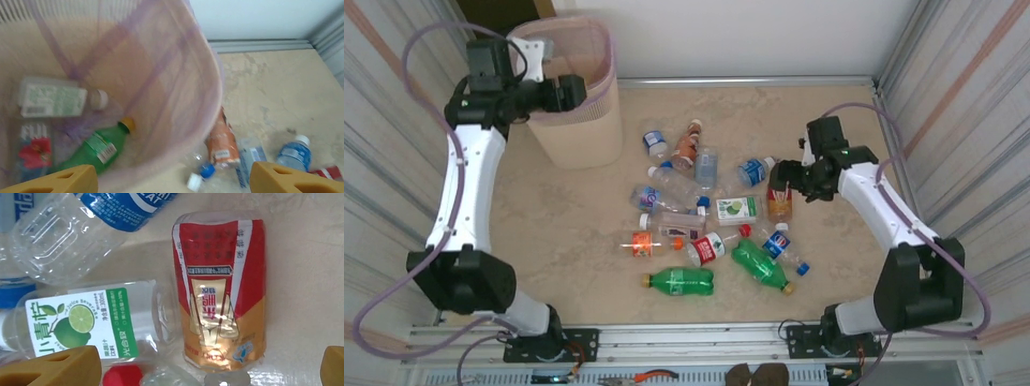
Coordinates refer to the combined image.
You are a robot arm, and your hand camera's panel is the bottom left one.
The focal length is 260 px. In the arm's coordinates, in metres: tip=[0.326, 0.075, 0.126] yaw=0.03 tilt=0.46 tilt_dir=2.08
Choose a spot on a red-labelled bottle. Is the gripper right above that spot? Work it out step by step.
Red-labelled bottle: pixel (219, 292)
Going straight down, the gripper lands at: (233, 317)
Offset right in the picture ≈ -0.008 m
Offset up in the picture ≈ 0.014 m
Picture right, in the arm's axes = (cos(yaw), sin(yaw)) = (cos(0.03), sin(0.03)) = (1.000, 0.030)
Picture up, in the arm's axes = (-sin(yaw), cos(yaw)) = (-0.030, 1.000)
Move = offset right × picture right + offset up × picture up = -0.008 × (1.000, 0.030) + 0.014 × (-0.030, 1.000) = (-0.008, 0.014) m
Target = tip + move = (0.326, 0.075) + (-0.008, 0.014) = (0.318, 0.089) m
Distance to move = √((-0.008)² + 0.014²) = 0.016 m
Lined up (within 0.02 m)? 0.016 < 0.02, so yes
